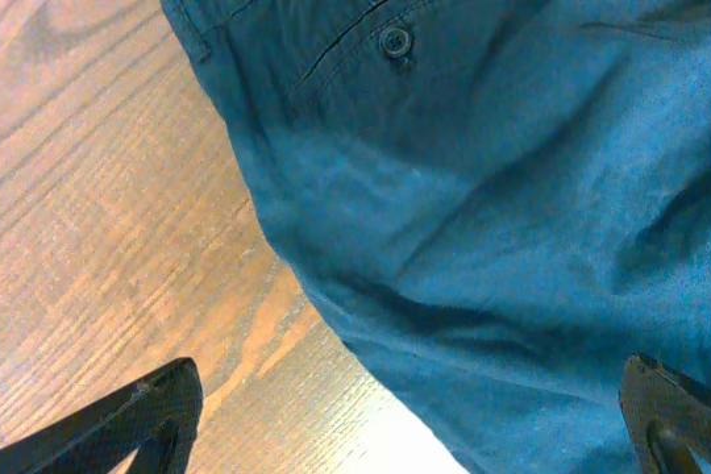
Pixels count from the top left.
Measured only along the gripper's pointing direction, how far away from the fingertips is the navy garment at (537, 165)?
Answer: About 4.2in
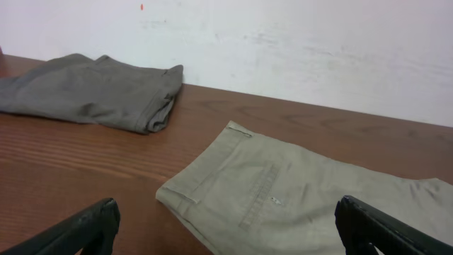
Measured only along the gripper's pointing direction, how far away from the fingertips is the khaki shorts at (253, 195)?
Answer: About 6.9in
